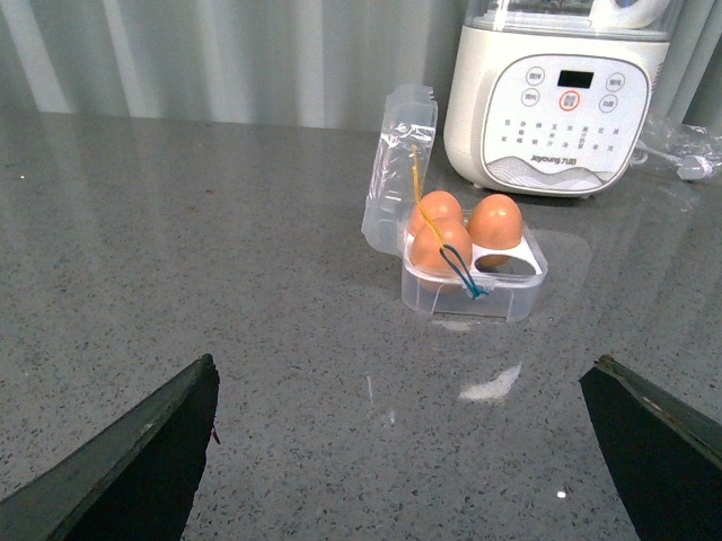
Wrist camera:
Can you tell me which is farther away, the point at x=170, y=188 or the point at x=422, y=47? The point at x=422, y=47
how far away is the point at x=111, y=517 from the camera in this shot 0.064m
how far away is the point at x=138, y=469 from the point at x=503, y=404 0.218m
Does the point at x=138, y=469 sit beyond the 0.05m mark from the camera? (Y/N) Y
